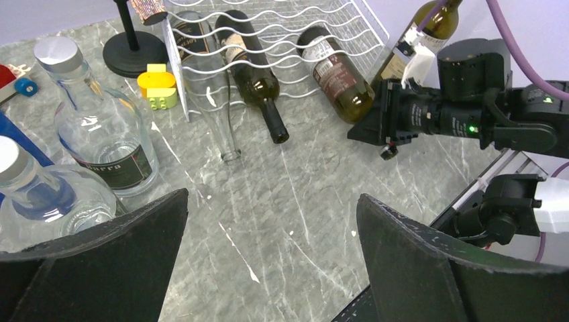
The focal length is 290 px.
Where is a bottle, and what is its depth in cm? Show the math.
Location: (99, 124)
Endpoints: (62, 144), (117, 91)
Size in the image = √((117 − 62)² + (144 − 91)²) = 76 px
Real size ≈ 8.3 cm
Depth = focal length × real size ÷ size in the image = 290 × 8.3 ÷ 76 = 31.7 cm
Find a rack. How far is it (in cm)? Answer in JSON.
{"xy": [281, 18], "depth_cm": 71.1}
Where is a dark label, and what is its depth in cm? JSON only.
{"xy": [125, 172], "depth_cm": 37.0}
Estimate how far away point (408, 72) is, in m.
0.416
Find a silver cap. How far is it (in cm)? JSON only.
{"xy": [58, 54], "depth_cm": 24.7}
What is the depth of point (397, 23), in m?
0.743
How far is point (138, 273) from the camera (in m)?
0.097
